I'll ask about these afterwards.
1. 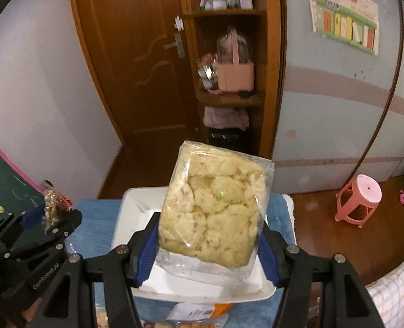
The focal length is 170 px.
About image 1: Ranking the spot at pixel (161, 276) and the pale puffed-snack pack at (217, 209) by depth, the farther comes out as the spot at pixel (161, 276).
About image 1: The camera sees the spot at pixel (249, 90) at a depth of 77.6cm.
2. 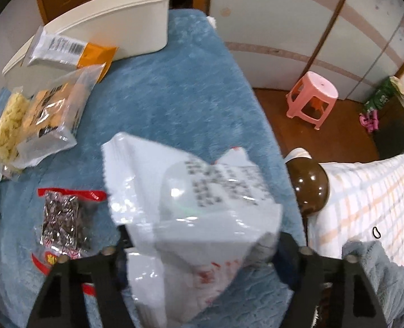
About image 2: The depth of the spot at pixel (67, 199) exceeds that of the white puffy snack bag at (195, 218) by 2.4cm.
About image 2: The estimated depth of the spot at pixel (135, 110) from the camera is 15.6cm.
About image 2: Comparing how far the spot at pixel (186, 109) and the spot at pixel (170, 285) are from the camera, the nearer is the spot at pixel (170, 285).
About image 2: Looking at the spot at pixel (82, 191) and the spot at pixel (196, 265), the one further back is the spot at pixel (82, 191).
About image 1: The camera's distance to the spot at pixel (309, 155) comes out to 85.8cm.
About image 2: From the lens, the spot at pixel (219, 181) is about 9.0cm away.
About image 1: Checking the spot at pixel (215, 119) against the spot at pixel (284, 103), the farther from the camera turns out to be the spot at pixel (215, 119).
